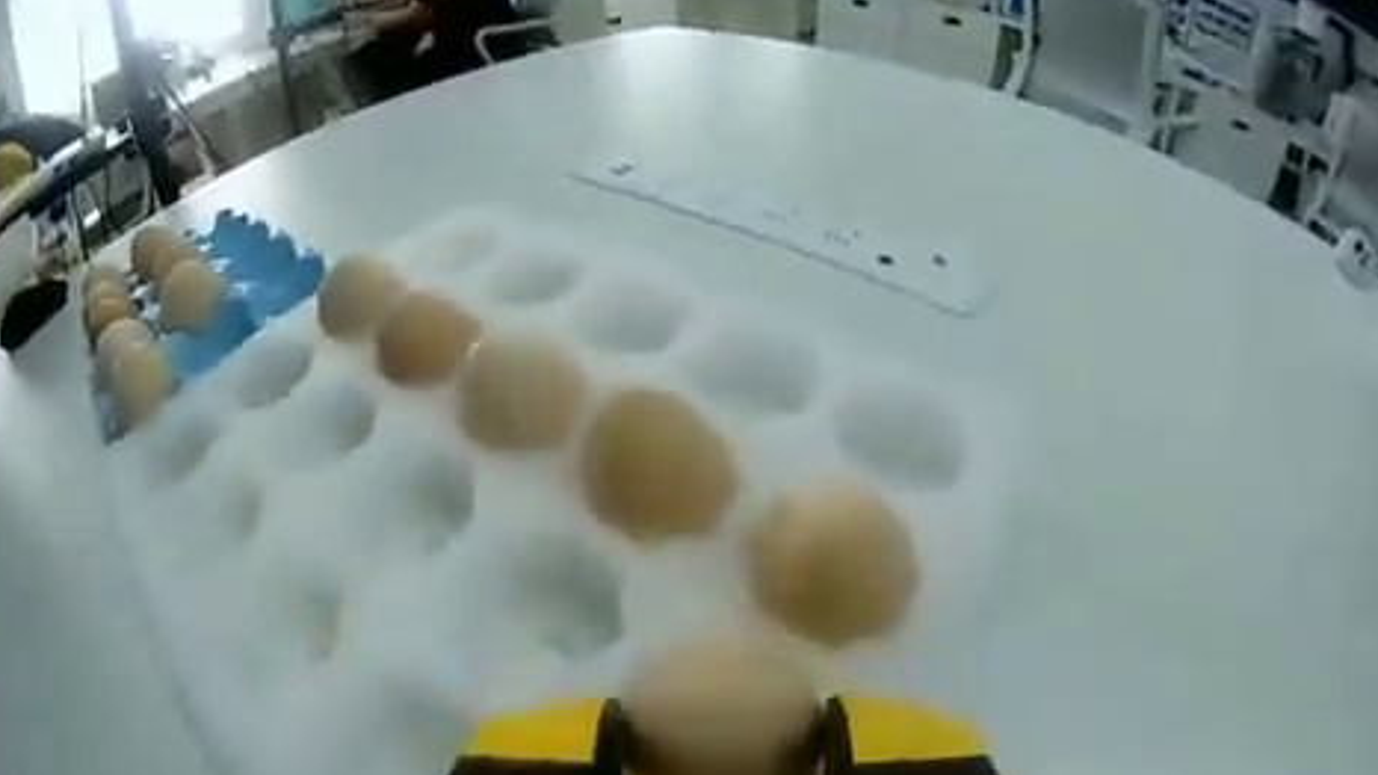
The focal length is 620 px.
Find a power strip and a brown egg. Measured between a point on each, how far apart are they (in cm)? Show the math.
Power strip: at (930, 270), depth ≈ 32.1 cm
Brown egg: at (829, 551), depth ≈ 13.3 cm
Difference across the image ≈ 13.9 cm
Depth difference = 32.1 − 13.3 = 18.8 cm
Straight-line distance = √(difference across the image² + depth difference²) = √(13.9² + 18.8²) = 23.4 cm
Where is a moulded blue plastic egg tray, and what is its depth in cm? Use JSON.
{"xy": [273, 273], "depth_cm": 27.4}
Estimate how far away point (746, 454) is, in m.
0.17
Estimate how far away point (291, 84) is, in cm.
132.8
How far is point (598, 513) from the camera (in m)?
0.16
